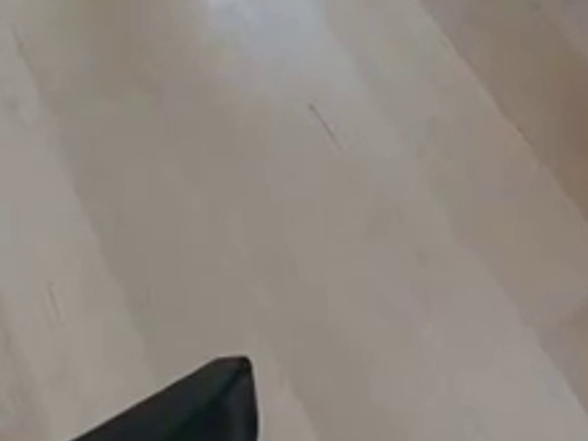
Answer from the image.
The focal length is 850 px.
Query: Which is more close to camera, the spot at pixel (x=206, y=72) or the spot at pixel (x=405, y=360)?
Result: The nearer one is the spot at pixel (x=405, y=360).
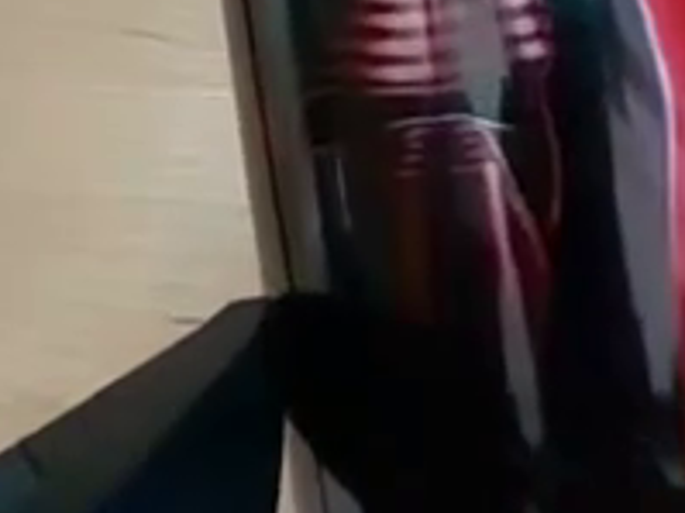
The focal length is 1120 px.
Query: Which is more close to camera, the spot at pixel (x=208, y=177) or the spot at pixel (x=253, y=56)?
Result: The nearer one is the spot at pixel (x=253, y=56).
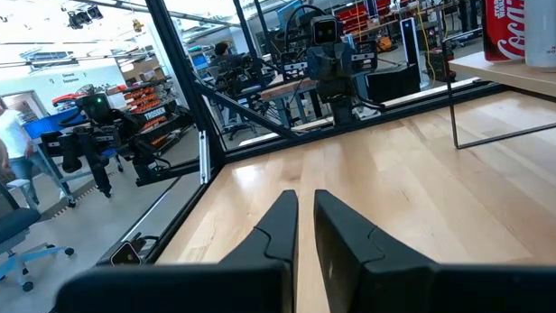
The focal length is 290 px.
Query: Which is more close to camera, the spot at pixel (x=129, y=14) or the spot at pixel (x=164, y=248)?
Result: The nearer one is the spot at pixel (x=164, y=248).
